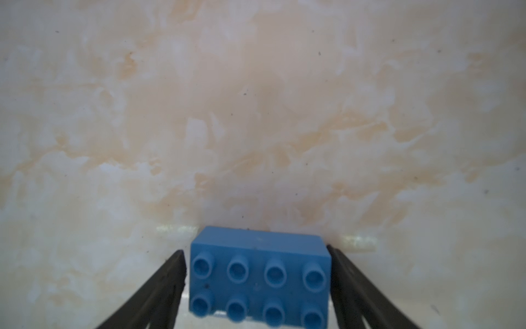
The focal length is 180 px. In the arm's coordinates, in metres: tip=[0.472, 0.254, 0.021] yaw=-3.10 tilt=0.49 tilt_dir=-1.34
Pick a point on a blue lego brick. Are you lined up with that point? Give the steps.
Blue lego brick: pixel (260, 275)
Spot straight below the gripper: (258, 264)
Error right in the image: about 0.003 m
Error up in the image: about 0.006 m (measured in the arm's xy plane; from this camera angle, the point appears below the landing spot)
Image right, in the arm's axes = (cos(yaw), sin(yaw)) = (cos(-3.10), sin(-3.10)) = (-0.999, -0.042)
Image up, in the arm's axes = (-sin(yaw), cos(yaw)) = (0.042, -0.999)
Move = error right * image right + error up * image up = 0.003 * (-0.999, -0.042) + 0.006 * (0.042, -0.999) = (-0.003, -0.006) m
New position = tip + move = (0.472, 0.254) + (-0.003, -0.006) = (0.469, 0.248) m
Distance to move = sqrt((-0.003)^2 + (-0.006)^2) = 0.007 m
Lined up (within 0.02 m)? 0.007 < 0.02, so yes
